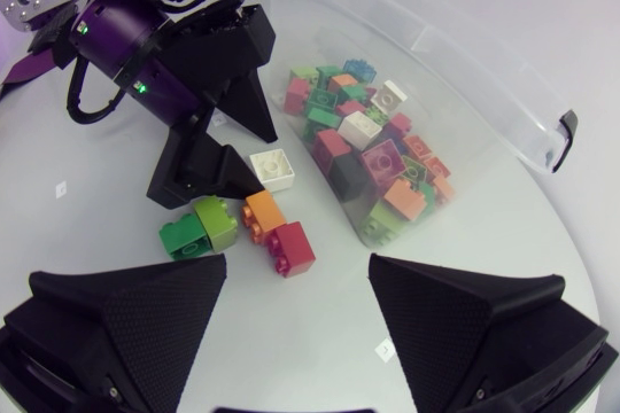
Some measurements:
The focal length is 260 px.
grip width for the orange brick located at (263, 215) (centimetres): 2.8
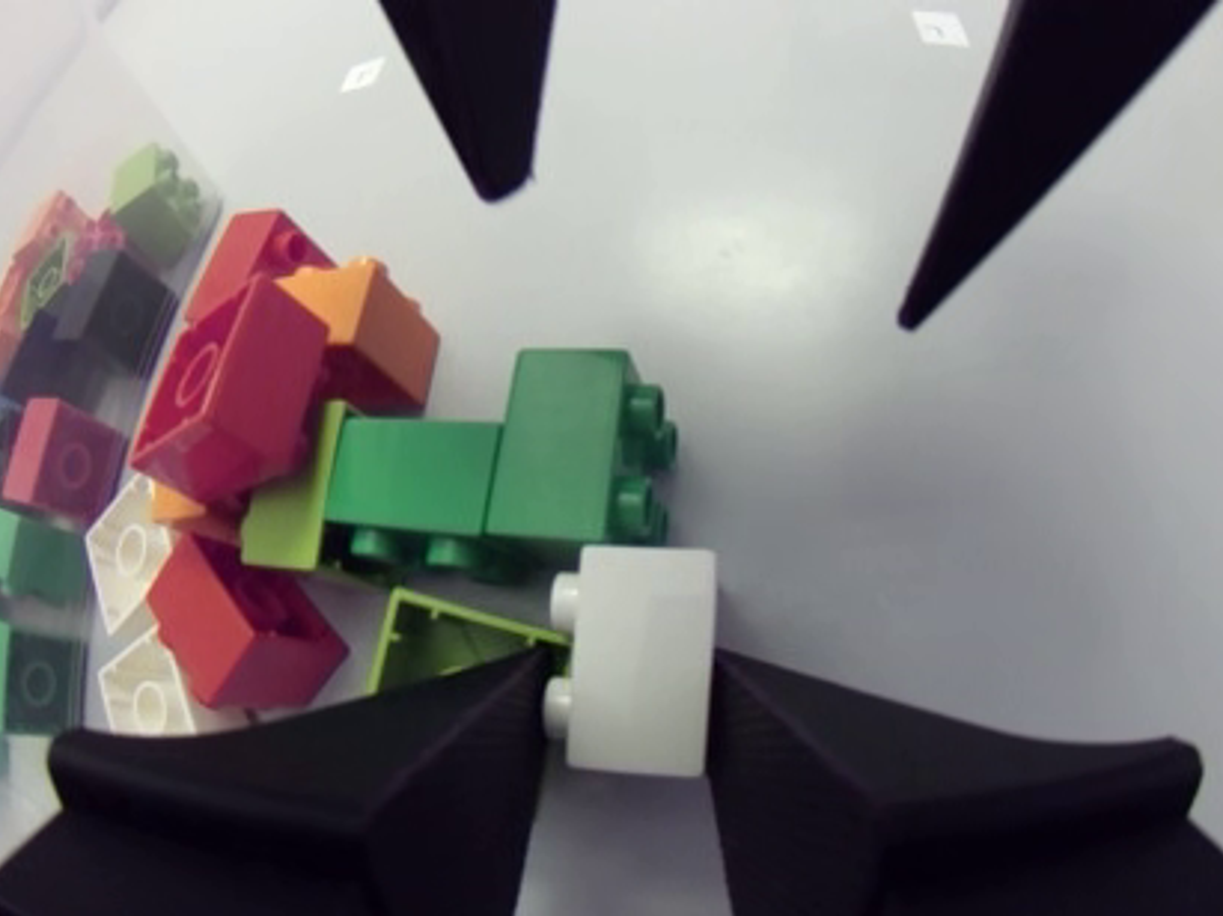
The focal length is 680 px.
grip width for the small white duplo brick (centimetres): 2.0
